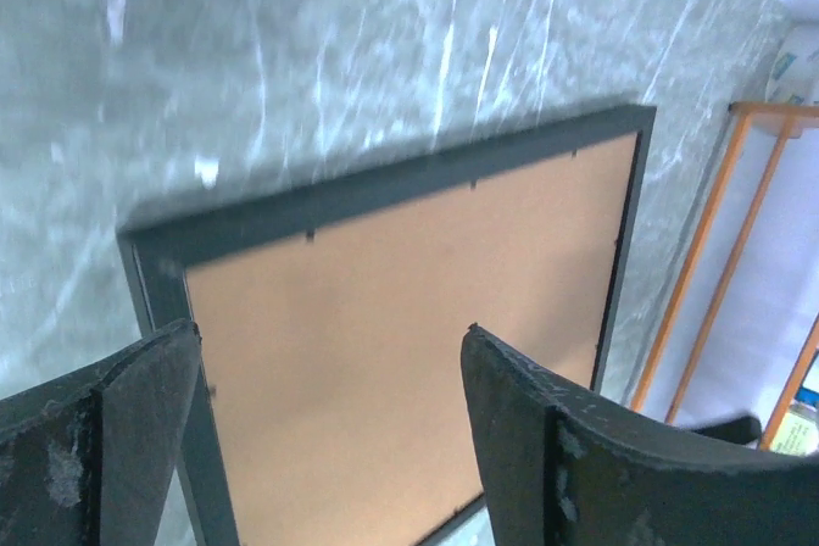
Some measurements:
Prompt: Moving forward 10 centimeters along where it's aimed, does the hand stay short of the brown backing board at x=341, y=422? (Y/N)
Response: N

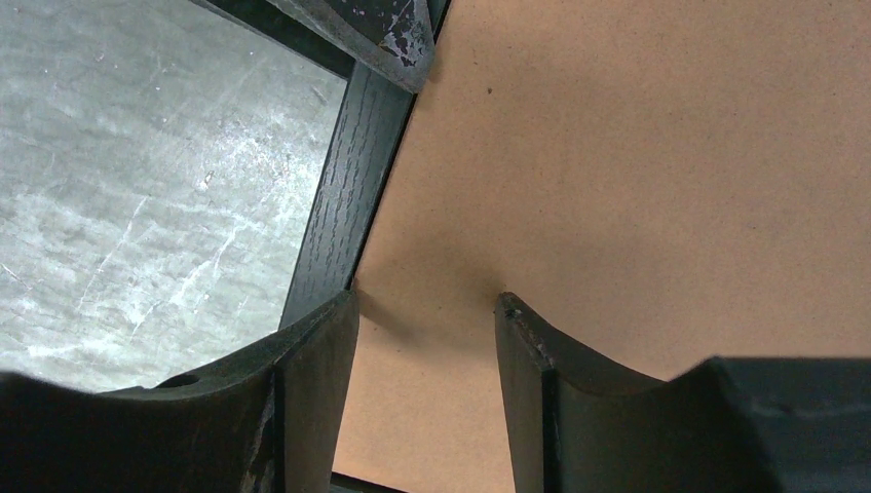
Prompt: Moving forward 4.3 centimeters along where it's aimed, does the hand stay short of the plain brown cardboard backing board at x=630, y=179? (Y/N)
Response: N

